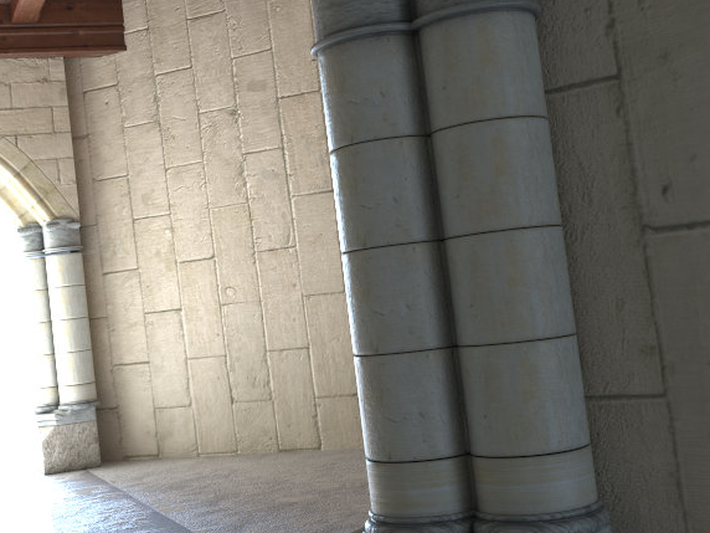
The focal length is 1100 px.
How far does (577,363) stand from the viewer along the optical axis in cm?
237

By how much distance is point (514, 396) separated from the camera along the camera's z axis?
230cm

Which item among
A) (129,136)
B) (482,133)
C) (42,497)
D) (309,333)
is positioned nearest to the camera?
(482,133)

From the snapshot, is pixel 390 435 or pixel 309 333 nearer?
pixel 390 435

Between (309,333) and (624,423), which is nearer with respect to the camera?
(624,423)

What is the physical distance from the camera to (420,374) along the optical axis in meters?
2.38

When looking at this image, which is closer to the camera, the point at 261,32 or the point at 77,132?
the point at 261,32

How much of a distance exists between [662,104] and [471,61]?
0.40m

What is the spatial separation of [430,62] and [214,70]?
5383 millimetres

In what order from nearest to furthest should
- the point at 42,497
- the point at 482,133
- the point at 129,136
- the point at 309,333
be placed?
the point at 482,133, the point at 42,497, the point at 309,333, the point at 129,136

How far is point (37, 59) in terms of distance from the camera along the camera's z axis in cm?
768

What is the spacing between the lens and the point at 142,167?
7773 millimetres

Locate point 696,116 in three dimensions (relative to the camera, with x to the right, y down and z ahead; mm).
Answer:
(691, -306, 2305)

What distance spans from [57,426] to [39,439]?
169 millimetres

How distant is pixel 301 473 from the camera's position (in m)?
6.35

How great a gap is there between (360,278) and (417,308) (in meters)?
0.14

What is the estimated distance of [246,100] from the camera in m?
7.48

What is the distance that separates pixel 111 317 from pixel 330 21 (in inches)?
227

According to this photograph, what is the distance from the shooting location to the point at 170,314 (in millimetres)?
7703

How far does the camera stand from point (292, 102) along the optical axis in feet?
24.1

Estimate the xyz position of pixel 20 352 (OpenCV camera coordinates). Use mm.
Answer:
(-2878, 740, 9269)

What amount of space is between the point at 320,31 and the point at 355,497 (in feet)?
11.0

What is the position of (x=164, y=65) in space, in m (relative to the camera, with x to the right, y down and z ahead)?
(-1.35, -1.43, 7.70)
